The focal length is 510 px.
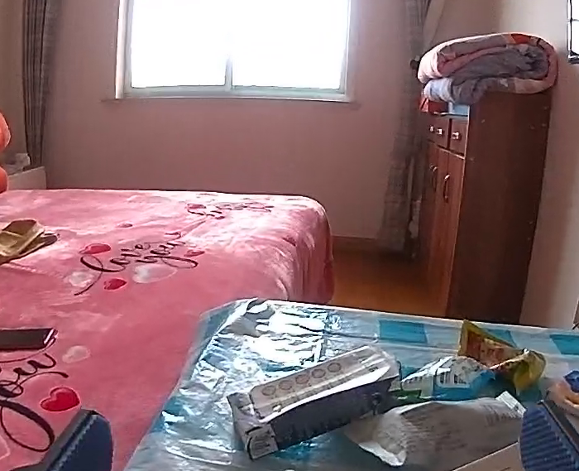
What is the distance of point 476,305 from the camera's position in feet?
6.063

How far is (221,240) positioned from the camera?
129.8 centimetres

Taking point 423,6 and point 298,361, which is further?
point 423,6

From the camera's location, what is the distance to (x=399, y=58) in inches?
106.25

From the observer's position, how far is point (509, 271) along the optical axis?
180.2 centimetres

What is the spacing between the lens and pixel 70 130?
3.018 meters

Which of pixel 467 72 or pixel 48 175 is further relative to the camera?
pixel 48 175

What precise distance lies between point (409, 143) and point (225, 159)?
1.071 m

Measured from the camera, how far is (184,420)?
394mm

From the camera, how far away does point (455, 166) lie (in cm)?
188.4

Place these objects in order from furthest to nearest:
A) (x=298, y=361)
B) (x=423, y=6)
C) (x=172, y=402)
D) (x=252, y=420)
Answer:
(x=423, y=6)
(x=298, y=361)
(x=172, y=402)
(x=252, y=420)

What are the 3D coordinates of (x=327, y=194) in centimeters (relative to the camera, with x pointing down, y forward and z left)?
(-24.2, 294.2, -21.8)

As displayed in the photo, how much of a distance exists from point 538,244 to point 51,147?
2.881 m

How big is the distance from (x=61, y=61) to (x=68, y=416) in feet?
9.837

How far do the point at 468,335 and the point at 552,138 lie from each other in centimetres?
138.8

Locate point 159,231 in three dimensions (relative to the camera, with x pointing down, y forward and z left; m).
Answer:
(-0.014, 1.388, 0.364)

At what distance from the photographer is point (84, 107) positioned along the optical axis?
117.49 inches

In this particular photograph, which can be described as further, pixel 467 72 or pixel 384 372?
pixel 467 72

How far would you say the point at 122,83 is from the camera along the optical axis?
2.986 meters

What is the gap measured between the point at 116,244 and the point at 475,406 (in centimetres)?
108.6

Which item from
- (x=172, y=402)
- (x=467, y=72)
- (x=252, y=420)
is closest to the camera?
(x=252, y=420)

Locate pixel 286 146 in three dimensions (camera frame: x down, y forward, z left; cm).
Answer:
(-51.4, 291.5, 1.9)

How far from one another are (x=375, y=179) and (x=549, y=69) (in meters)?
1.425
